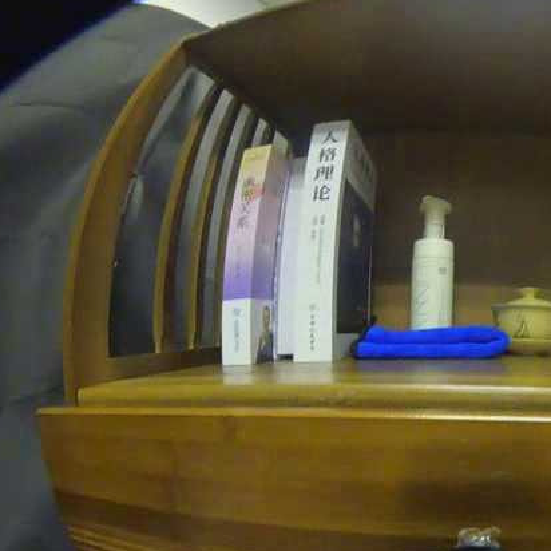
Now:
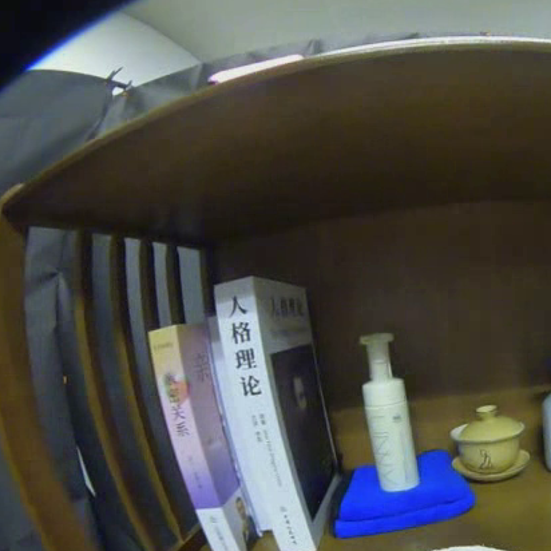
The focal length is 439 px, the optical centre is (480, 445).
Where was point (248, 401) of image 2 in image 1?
[314, 205]
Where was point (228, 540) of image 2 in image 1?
[242, 339]
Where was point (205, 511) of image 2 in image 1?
[232, 303]
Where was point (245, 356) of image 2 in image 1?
[325, 171]
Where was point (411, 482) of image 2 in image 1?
[444, 325]
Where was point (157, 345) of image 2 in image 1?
[247, 159]
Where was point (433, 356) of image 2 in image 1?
[484, 249]
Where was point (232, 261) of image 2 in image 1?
hidden
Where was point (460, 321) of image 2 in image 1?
[513, 223]
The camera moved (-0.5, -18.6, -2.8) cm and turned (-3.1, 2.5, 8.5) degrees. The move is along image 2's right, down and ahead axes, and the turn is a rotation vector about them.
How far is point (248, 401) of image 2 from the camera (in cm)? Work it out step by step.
Same point in image 1: (314, 205)
Lens distortion: too large to triangulate
Depth: about 31.3 cm
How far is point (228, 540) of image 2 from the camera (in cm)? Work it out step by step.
Same point in image 1: (242, 339)
Lens distortion: too large to triangulate
Depth: about 33.7 cm
